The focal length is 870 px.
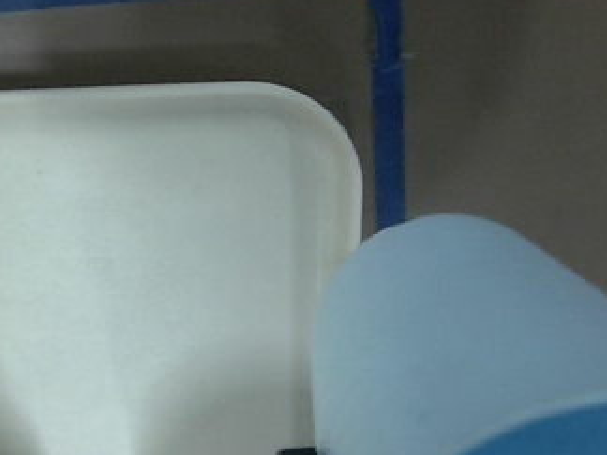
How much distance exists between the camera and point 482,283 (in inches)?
6.08

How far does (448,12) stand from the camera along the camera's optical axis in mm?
246

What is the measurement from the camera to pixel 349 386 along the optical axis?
15.0 cm

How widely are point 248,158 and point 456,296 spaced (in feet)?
0.366

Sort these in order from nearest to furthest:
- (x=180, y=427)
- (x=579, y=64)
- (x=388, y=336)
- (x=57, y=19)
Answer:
(x=388, y=336), (x=57, y=19), (x=579, y=64), (x=180, y=427)

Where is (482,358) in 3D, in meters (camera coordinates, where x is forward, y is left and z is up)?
(0.133, -0.027, -0.020)

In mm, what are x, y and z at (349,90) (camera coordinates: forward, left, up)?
(248, -13, 39)

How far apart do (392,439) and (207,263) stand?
0.140 metres

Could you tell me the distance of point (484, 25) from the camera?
0.817ft

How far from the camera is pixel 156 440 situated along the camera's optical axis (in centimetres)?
28.3

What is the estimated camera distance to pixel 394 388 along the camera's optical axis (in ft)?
0.452

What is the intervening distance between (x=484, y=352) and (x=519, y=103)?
0.141 meters

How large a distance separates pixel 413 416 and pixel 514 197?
0.507 feet

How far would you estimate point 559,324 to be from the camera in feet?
0.460

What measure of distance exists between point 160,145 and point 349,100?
56 millimetres

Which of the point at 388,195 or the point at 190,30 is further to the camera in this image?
the point at 388,195

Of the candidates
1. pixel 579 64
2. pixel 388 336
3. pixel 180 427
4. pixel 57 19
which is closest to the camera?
pixel 388 336

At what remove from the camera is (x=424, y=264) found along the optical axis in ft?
0.551

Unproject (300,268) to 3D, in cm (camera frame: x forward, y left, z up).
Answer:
(26.7, 0.1, -1.3)

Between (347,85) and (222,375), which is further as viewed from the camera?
(222,375)

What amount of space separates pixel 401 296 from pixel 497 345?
2.8 centimetres

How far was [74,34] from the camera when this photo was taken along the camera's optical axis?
230 mm

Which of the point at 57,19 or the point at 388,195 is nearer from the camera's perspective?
the point at 57,19
